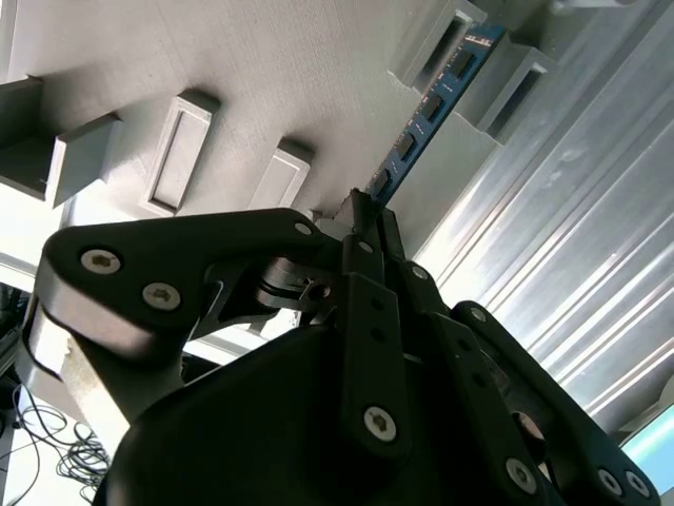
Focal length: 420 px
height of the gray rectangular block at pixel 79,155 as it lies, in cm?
It stands 4.1 cm high.
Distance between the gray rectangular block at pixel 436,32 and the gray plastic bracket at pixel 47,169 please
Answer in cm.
The distance is about 17.4 cm.
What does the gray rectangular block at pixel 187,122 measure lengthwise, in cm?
Maybe 6.1 cm.
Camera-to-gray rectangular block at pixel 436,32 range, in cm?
The depth is 15.2 cm.
